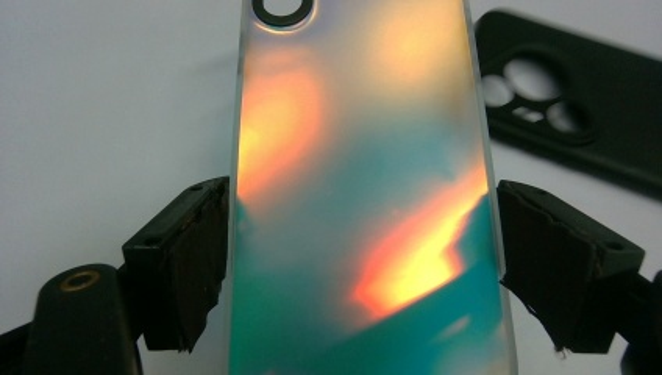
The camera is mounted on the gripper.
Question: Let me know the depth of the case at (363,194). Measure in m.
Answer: 0.079

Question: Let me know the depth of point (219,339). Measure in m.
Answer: 0.111

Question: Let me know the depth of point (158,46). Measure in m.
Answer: 0.174

